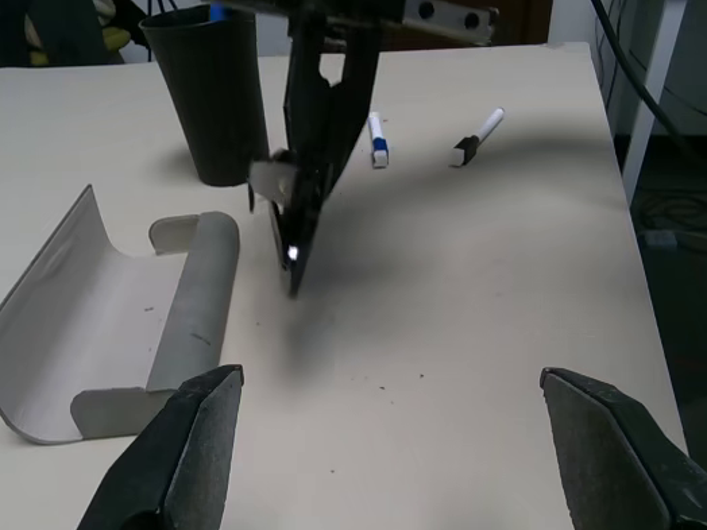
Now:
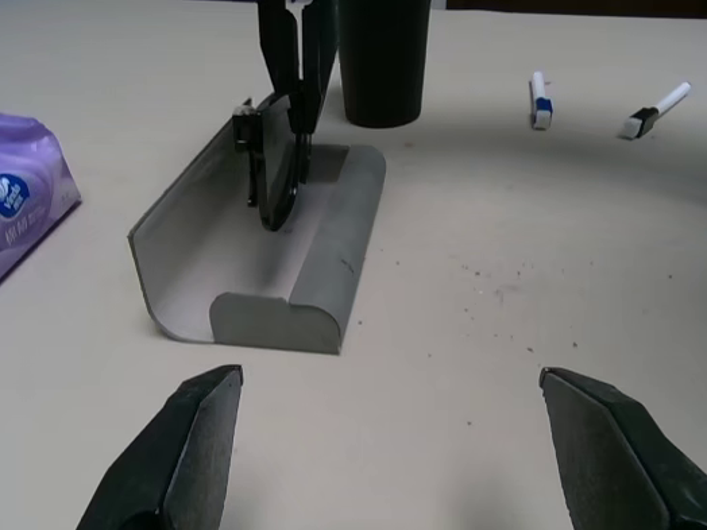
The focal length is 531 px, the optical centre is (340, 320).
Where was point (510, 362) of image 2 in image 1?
[367, 404]
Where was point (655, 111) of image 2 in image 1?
[475, 139]
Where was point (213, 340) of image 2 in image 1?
[81, 437]
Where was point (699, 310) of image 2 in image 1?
[525, 323]
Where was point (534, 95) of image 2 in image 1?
[373, 135]
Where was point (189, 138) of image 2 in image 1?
[41, 222]
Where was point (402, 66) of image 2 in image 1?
[242, 127]
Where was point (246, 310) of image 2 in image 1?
[106, 405]
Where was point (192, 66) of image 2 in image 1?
[39, 143]
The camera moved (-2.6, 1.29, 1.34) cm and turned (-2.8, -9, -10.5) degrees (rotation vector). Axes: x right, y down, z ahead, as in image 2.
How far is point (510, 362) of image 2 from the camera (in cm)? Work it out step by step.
In image 1: (367, 404)
Lens distortion: small
Without the rotation = (367, 404) rotated by (2.8, 9, 10.5) degrees = (437, 390)
Shift in x = 437 − 510 = -73 px
Pixels from centre = 437 − 340 = 97 px
Depth = (focal length × move right − pixels from centre × move ahead) ÷ shift = (531 × (-2.6) − 97 × 1.34) ÷ (-73) = (-1380.6 − 129.98) ÷ (-73) = -1510.58 ÷ (-73) = 20.7 cm
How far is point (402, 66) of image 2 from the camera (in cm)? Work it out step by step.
In image 1: (242, 127)
Lens distortion: small
Without the rotation = (242, 127) rotated by (2.8, 9, 10.5) degrees = (364, 92)
Shift in x = 364 − 402 = -38 px
Pixels from centre = 364 − 340 = 24 px
Depth = (focal length × move right − pixels from centre × move ahead) ÷ shift = (531 × (-2.6) − 24 × 1.34) ÷ (-38) = (-1380.6 − 32.16) ÷ (-38) = -1412.76 ÷ (-38) = 37.2 cm
